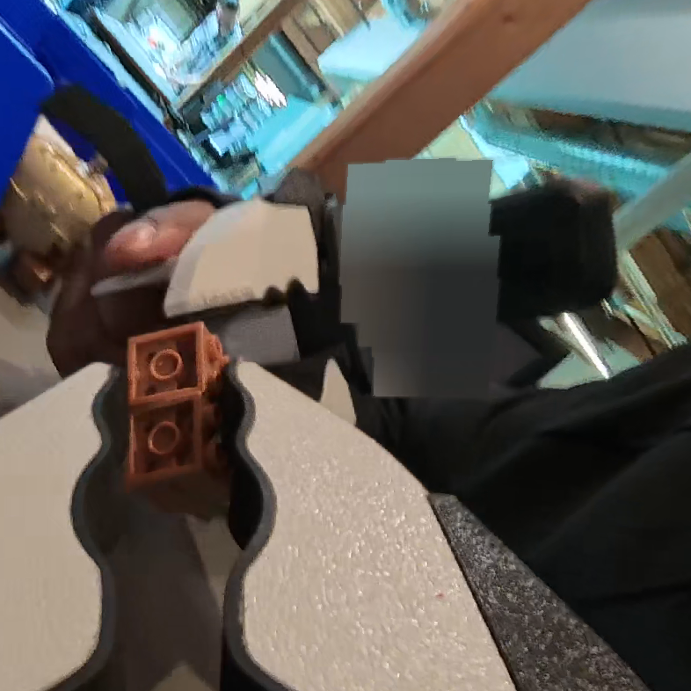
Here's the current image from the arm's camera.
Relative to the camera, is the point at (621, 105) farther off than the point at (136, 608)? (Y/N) Y
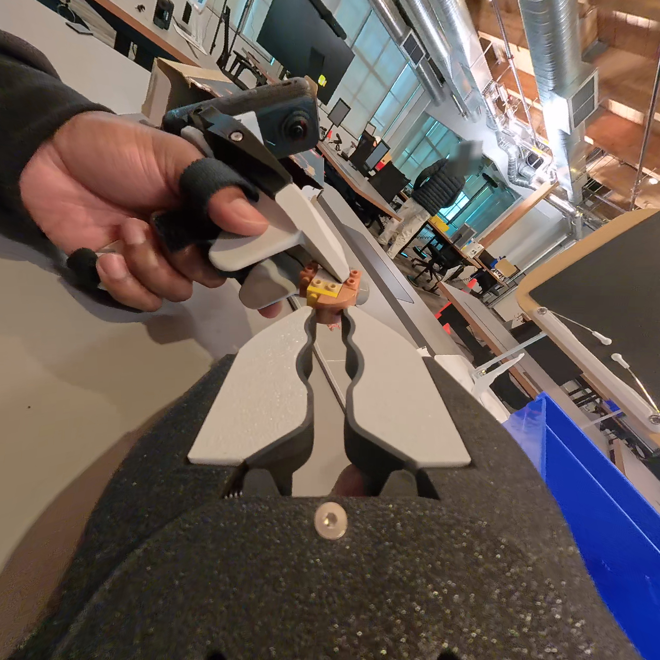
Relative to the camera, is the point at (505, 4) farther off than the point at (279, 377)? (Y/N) Y
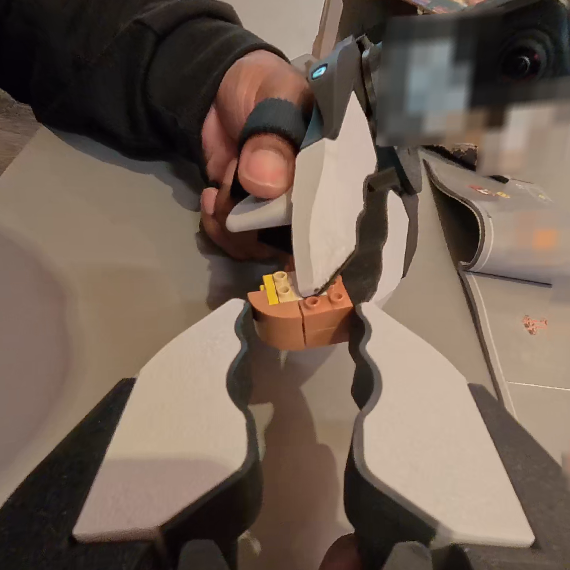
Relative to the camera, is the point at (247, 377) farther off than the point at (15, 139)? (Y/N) N
